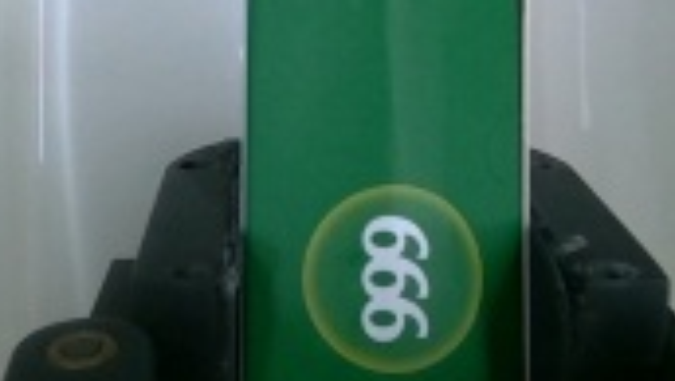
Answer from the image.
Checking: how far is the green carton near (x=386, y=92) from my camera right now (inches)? The green carton near (x=386, y=92) sits about 3.4 in away.
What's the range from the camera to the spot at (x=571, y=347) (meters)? I'd estimate 0.077 m.
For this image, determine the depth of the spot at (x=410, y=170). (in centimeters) 8.5 cm or so.
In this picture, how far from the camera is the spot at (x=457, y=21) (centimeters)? Approximately 8.6 cm.
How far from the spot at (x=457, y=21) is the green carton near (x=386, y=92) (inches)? I'd say 0.4 in.
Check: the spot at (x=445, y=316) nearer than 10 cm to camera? yes
